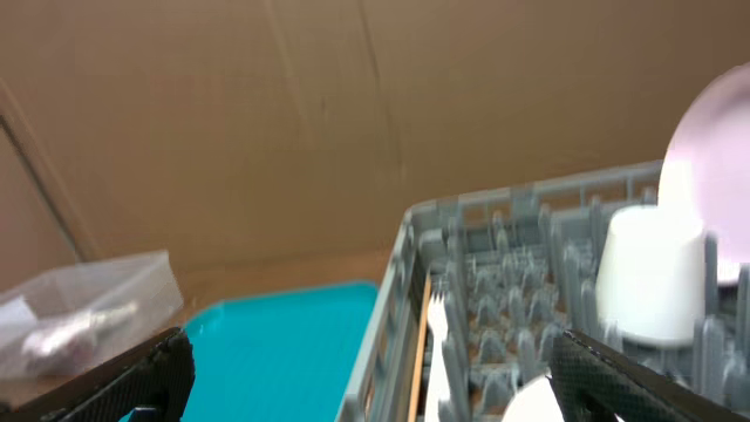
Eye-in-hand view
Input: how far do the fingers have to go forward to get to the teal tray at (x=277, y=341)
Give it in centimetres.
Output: Roughly 30.4cm ahead of the tips.
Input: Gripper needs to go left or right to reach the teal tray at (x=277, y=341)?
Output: Left, I think.
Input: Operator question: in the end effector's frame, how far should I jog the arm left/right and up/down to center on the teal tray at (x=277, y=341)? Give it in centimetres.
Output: Move 12.5cm to the left and 29.0cm down.
